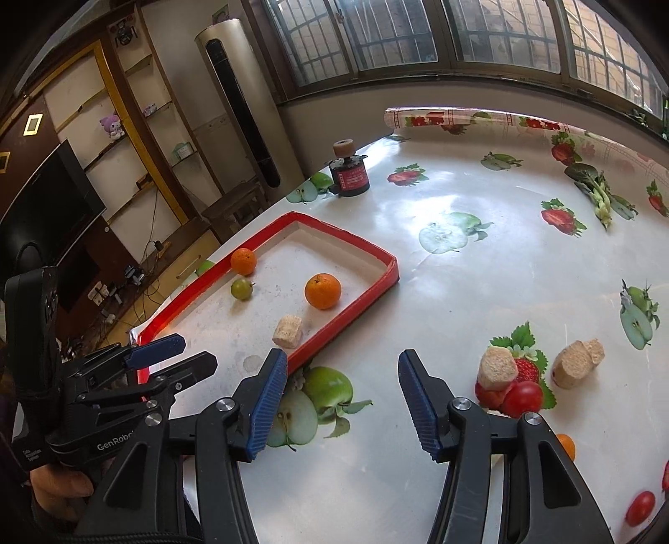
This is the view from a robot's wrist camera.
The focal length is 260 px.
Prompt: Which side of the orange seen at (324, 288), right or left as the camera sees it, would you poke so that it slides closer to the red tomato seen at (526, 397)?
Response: Left.

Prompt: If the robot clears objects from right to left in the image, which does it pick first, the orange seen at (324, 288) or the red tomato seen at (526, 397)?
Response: The red tomato.

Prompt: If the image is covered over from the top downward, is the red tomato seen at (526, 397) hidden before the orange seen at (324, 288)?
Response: No.

